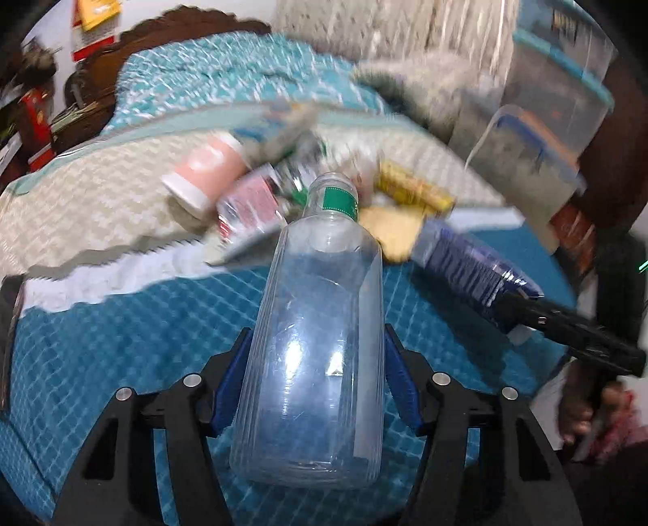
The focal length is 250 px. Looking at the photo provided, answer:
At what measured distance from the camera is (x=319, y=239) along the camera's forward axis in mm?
121

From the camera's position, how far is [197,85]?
0.71 metres

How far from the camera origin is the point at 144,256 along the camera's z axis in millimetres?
190

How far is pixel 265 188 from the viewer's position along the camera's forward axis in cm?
21.2

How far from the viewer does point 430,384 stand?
0.07 meters

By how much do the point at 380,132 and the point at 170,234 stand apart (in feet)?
1.54

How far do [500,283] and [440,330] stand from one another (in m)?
0.07

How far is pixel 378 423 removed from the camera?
0.08 metres

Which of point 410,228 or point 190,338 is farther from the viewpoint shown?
point 410,228

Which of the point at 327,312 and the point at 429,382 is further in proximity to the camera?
the point at 327,312

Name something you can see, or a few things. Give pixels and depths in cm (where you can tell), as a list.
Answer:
- blue quilt [121,344]: 14.0 cm
- red packet [251,202]: 21.1 cm
- beige patterned blanket [81,202]
- dark wooden headboard [161,36]
- pink cup [206,170]: 21.1 cm
- clear plastic bottle [319,323]

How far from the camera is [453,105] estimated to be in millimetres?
564

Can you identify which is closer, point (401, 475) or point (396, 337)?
point (396, 337)

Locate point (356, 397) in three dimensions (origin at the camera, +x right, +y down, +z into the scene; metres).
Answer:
(0.014, 0.045, 0.080)

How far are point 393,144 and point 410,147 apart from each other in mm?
39

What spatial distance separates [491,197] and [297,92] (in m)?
0.67

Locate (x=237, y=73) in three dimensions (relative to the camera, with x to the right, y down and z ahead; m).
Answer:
(-0.370, -0.924, 0.838)

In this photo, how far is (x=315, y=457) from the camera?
67 mm
